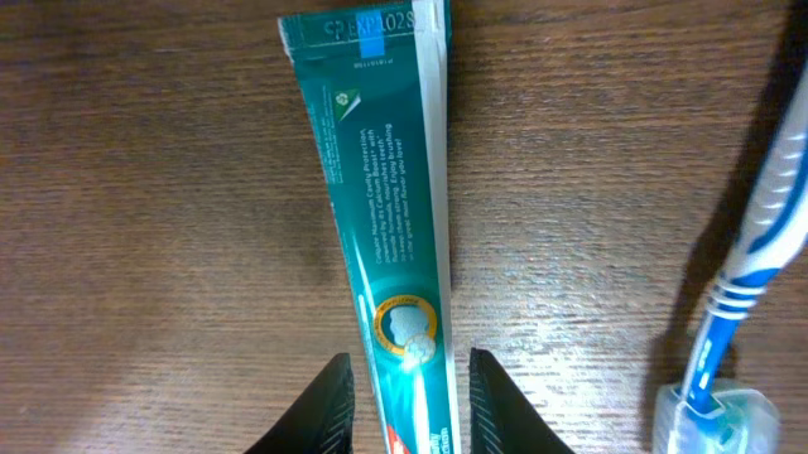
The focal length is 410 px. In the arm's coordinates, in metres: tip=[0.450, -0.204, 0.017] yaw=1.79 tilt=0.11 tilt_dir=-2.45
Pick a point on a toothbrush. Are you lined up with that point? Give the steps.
Toothbrush: at (770, 240)
Going straight down, the gripper lands at: (400, 369)
Error right in the image ≈ 0.079 m
Error up in the image ≈ 0.034 m
Image right, in the arm's axes = (cos(yaw), sin(yaw)) = (cos(1.79), sin(1.79)) = (-0.217, 0.976)
Image up, in the arm's axes = (-sin(yaw), cos(yaw)) = (-0.976, -0.217)
Move = error right × image right + error up × image up = 0.079 × (-0.217, 0.976) + 0.034 × (-0.976, -0.217) = (-0.050, 0.070) m
Target = tip + move = (0.450, -0.204) + (-0.050, 0.070) = (0.400, -0.134) m
Distance to move = √((-0.050)² + 0.070²) = 0.086 m
Lined up (within 0.02 m)? 0.086 ≥ 0.02, so no
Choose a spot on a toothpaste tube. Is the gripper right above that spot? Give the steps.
Toothpaste tube: at (366, 52)
Going straight down, the gripper lands at: (400, 369)
Error right in the image ≈ -0.007 m
Error up in the image ≈ 0.070 m
Image right, in the arm's axes = (cos(yaw), sin(yaw)) = (cos(1.79), sin(1.79)) = (-0.217, 0.976)
Image up, in the arm's axes = (-sin(yaw), cos(yaw)) = (-0.976, -0.217)
Move = error right × image right + error up × image up = -0.007 × (-0.217, 0.976) + 0.070 × (-0.976, -0.217) = (-0.067, -0.022) m
Target = tip + move = (0.450, -0.204) + (-0.067, -0.022) = (0.383, -0.226) m
Distance to move = √((-0.067)² + (-0.022)²) = 0.071 m
Lined up (within 0.02 m)? 0.071 ≥ 0.02, so no
